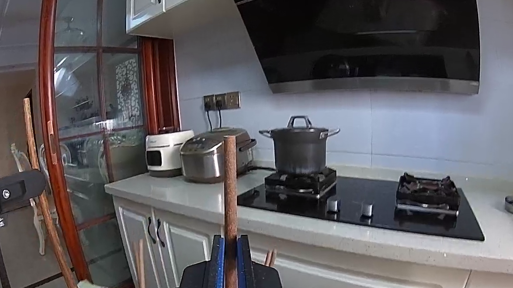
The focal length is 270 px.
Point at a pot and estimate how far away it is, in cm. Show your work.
Position in the image: (299, 146)
Edge pixels: (274, 157), (339, 129)
Apparent size = √((339 − 274)² + (157 − 129)²) = 71 px
True size ≈ 25.1 cm
Distance from the camera = focal length × true size / apparent size = 270 × 25.1 / 71 = 95.5 cm
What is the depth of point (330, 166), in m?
1.174
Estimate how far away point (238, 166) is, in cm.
122.1
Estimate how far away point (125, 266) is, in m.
1.648
